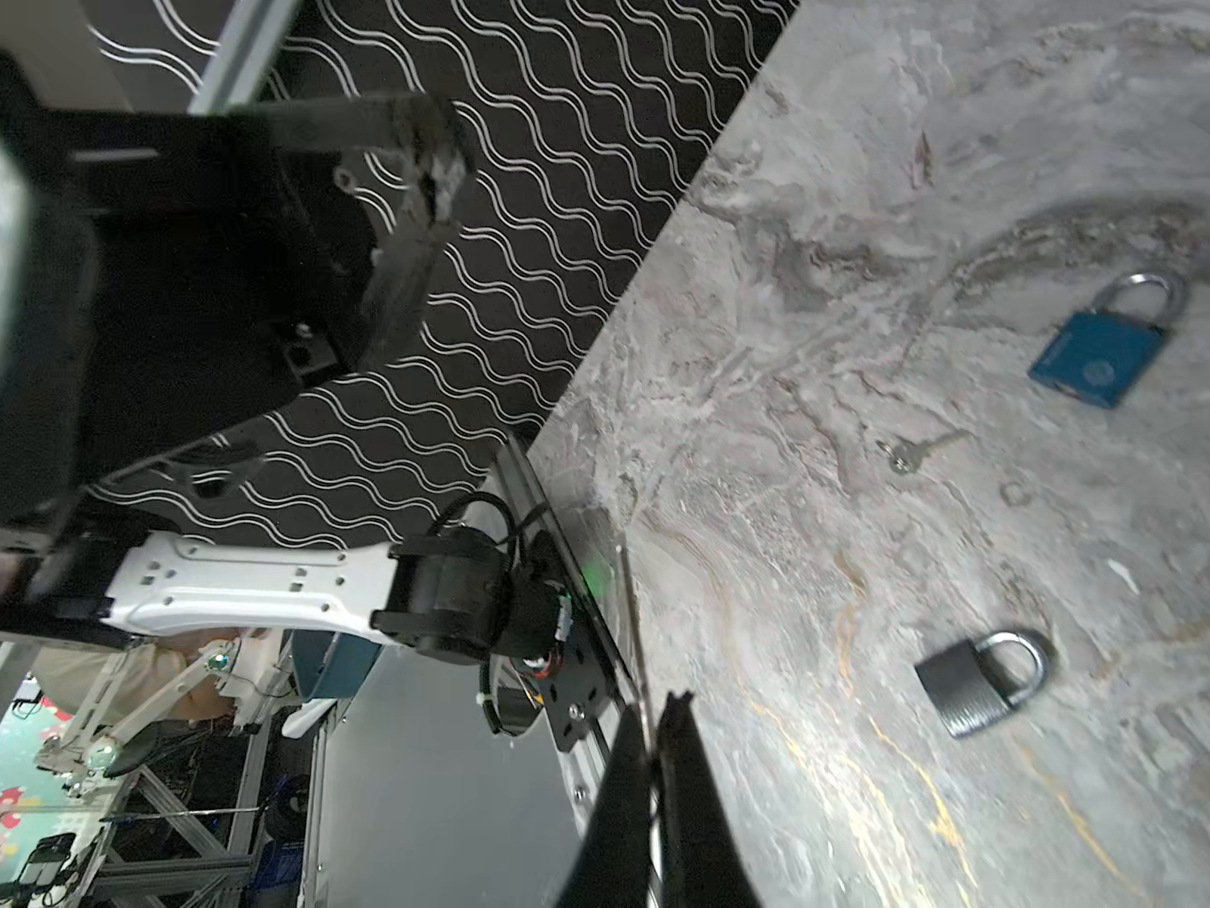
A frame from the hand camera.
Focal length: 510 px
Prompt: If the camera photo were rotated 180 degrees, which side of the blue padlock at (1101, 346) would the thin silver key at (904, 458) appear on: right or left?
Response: Right

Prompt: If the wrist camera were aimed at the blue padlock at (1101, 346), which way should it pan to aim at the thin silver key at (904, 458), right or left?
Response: Left

